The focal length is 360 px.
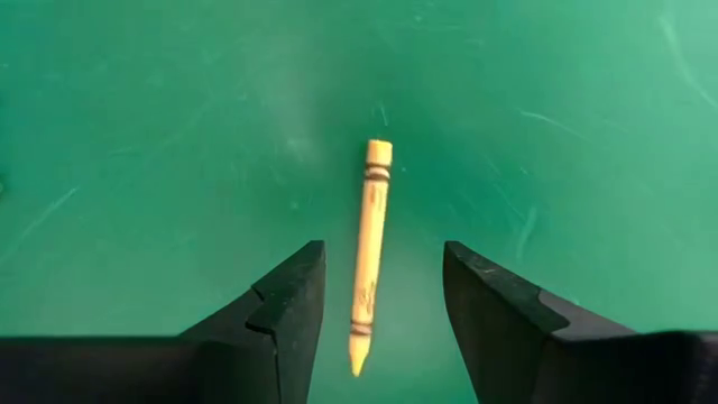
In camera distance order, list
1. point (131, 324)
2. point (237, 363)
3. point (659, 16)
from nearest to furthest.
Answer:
1. point (237, 363)
2. point (659, 16)
3. point (131, 324)

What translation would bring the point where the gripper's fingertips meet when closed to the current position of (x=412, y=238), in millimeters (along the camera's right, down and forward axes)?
(11, -4, 30)

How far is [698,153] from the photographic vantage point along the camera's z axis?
4.97 inches

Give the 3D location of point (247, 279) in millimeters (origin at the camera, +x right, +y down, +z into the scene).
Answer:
(-44, 33, 147)

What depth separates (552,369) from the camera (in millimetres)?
59

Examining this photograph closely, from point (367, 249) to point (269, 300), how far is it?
67 mm

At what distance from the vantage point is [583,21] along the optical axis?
122 mm

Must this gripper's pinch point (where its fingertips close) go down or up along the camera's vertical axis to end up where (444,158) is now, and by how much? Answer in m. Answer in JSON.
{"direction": "up", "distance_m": 0.033}

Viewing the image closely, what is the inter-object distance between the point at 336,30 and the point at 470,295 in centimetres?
9.9

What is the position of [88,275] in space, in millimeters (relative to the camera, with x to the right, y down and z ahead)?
(-113, 32, 152)

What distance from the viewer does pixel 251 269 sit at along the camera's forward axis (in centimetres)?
14.6

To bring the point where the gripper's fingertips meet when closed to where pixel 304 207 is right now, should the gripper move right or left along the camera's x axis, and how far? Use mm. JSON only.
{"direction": "left", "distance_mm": 30}

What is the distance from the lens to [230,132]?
138 mm

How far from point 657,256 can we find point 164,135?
0.627 feet

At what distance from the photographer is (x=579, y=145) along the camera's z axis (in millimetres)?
129

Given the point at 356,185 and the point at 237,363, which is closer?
the point at 237,363

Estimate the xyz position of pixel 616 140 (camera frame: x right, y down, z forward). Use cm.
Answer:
(9.2, -2.1, 12.8)

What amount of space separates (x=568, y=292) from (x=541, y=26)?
9.7cm

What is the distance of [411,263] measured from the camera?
0.141 meters

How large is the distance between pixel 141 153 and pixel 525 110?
5.71 inches

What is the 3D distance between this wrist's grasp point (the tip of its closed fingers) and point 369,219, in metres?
0.026

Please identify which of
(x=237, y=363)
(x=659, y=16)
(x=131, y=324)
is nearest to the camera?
(x=237, y=363)

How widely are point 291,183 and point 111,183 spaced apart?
0.240 feet

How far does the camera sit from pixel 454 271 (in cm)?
9.6

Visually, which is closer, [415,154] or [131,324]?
[415,154]

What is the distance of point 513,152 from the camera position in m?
0.131

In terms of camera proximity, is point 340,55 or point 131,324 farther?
point 131,324
